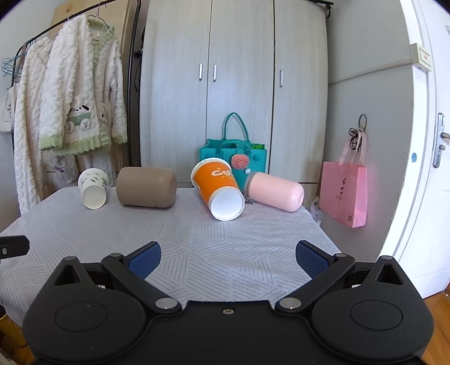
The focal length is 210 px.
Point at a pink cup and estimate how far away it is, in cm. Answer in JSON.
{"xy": [274, 191], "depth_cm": 39.9}
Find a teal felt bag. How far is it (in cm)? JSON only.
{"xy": [235, 158], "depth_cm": 89.0}
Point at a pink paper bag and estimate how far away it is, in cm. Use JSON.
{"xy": [344, 192], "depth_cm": 85.0}
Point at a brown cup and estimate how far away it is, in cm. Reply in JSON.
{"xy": [146, 187], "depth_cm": 35.6}
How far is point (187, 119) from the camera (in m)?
1.014
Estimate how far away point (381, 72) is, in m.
0.586
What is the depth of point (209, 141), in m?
0.995
